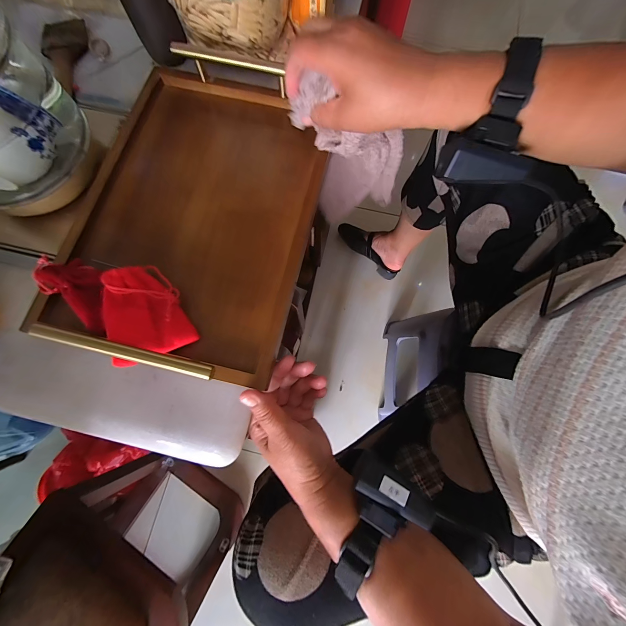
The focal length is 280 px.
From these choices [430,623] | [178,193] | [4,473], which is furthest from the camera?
[4,473]

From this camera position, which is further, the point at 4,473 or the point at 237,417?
the point at 4,473

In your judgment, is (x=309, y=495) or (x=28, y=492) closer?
(x=309, y=495)

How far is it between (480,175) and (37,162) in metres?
0.40

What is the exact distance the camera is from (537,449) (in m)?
0.20

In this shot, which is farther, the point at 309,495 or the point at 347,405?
the point at 347,405

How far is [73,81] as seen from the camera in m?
0.34

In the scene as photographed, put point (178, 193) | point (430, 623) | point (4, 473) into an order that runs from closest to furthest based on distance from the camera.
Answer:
point (430, 623) → point (178, 193) → point (4, 473)

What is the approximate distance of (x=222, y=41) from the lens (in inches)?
12.06

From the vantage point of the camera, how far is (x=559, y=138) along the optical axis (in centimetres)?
22.6

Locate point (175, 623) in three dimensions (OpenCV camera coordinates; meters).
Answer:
(-0.182, 0.411, 0.365)

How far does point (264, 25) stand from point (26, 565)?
28.40 inches

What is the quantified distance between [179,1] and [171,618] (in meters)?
0.73

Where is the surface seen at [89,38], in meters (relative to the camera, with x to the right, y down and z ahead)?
(-0.292, -0.359, 0.361)

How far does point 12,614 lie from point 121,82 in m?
0.68

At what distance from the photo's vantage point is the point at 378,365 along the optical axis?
0.79 metres

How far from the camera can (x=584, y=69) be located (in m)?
0.20

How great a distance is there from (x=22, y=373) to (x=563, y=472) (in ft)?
1.44

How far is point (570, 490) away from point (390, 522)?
0.13 meters

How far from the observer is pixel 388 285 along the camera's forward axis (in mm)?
825

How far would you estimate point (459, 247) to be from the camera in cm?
45.5

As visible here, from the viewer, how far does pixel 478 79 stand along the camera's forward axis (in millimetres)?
212

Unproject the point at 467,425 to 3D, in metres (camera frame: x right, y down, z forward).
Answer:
(0.194, 0.142, 0.347)
